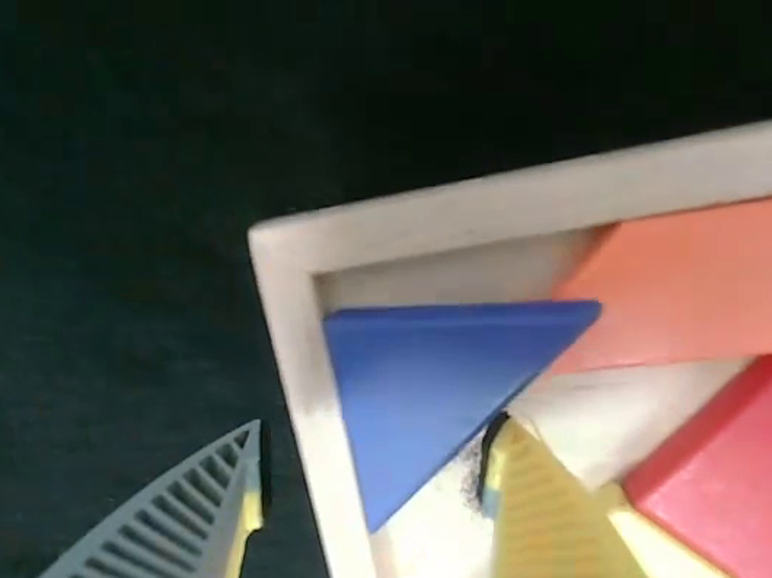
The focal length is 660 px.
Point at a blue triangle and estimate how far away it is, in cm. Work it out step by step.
Pixel: (424, 371)
Endpoints: (380, 308), (487, 420)
Size in pixels = √((487 − 380)² + (420 − 308)²) = 155 px
Real size ≈ 2.8 cm
Distance from the camera = focal length × real size ÷ size in pixels = 660 × 2.8 ÷ 155 = 11.9 cm
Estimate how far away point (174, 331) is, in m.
0.14
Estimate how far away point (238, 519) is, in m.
0.11
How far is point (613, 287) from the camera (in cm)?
11.1
